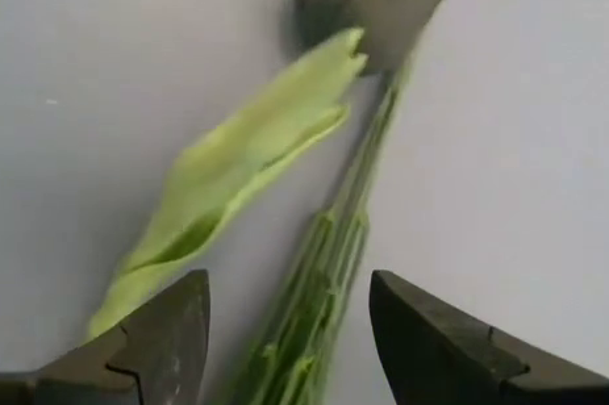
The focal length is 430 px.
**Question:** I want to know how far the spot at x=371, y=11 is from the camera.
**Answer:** roughly 0.12 m

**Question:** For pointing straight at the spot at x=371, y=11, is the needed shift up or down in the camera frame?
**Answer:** up

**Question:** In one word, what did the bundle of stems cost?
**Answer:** Unknown

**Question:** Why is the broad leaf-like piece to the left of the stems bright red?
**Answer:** It isn't red; the broad leaf-like piece is light green.

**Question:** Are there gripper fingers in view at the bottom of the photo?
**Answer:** Yes, two dark gripper fingers are in view at the bottom.

